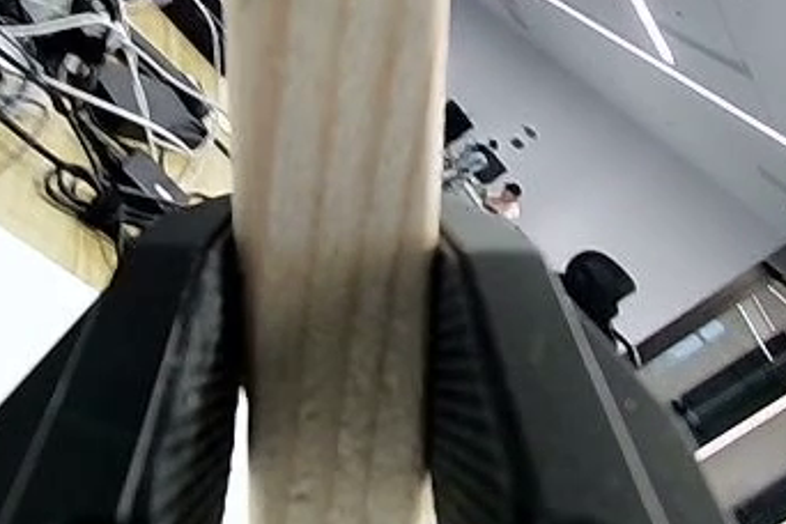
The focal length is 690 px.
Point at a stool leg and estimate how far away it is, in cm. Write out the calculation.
Pixel: (332, 201)
Opposite edges: (242, 268), (428, 268)
Span in pixels = 428 - 242 = 186 px
Physical span ~ 2.1 cm
Depth = focal length * physical span / span in pixels = 690 * 2.1 / 186 = 7.8 cm
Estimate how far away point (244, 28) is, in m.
0.073
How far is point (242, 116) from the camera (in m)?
0.075
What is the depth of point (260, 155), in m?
0.076
